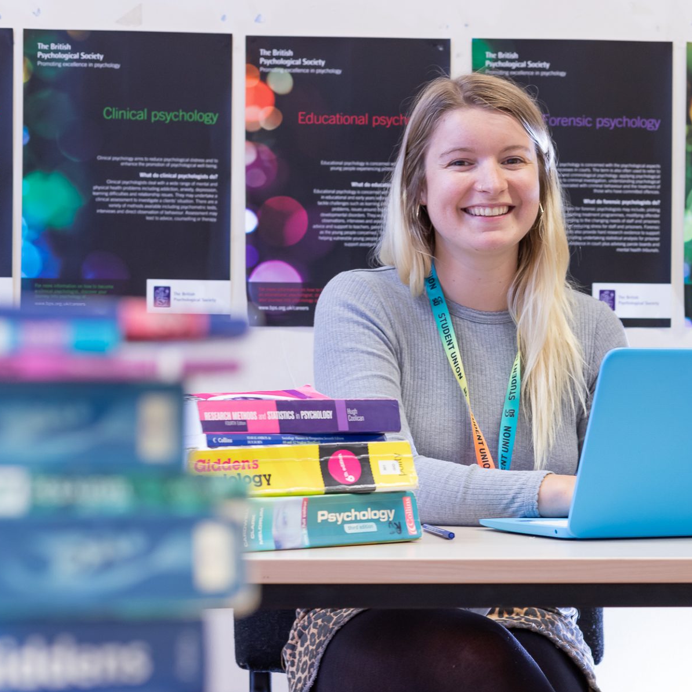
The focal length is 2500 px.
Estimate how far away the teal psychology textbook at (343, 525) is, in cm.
218.5
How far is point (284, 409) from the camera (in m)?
2.344
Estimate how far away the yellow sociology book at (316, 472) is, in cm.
221.1
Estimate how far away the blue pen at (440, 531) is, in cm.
252.1
